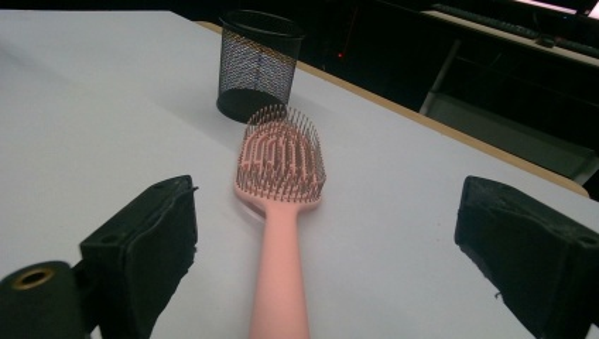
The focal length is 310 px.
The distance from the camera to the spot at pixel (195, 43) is 52 cm.
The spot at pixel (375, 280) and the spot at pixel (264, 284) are 9 cm apart.
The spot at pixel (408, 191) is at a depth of 30 cm.
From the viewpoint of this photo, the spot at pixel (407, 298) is 20 cm away.
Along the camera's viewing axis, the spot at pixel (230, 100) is 33 cm out.
